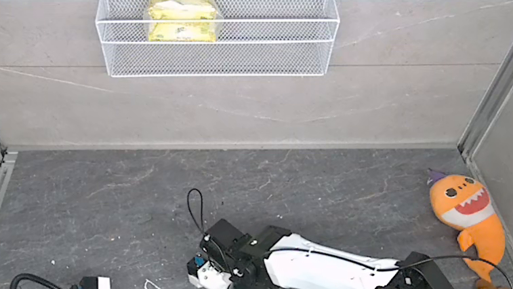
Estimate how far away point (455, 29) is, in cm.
101.7
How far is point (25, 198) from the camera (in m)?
1.143
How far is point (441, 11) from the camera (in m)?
0.991
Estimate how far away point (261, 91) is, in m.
1.137
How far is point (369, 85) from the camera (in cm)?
112.1
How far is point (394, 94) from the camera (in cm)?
114.5
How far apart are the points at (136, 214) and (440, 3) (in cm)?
76.4
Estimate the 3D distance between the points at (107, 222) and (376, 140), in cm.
70.1
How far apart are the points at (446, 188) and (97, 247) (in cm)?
75.2
